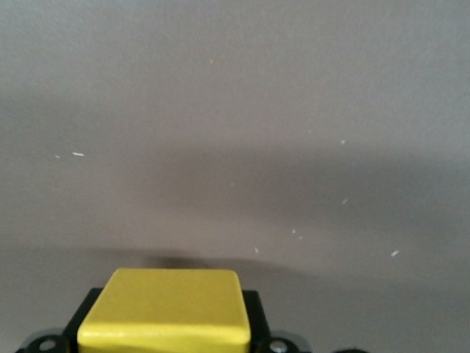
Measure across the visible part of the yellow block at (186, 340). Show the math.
Actual size: about 5.0 cm
Edge pixels: (78, 340), (248, 340)
Size in pixels = 248 - 78 = 170 px
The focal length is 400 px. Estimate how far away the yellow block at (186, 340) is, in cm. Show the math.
Distance = focal length * actual size / size in pixels = 400 * 5.0 / 170 = 11.8 cm
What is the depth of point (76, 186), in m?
0.179
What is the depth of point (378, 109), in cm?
16.9
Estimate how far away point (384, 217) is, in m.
0.179
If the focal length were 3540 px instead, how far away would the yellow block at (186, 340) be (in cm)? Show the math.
Distance = focal length * actual size / size in pixels = 3540 * 5.0 / 170 = 104.1 cm
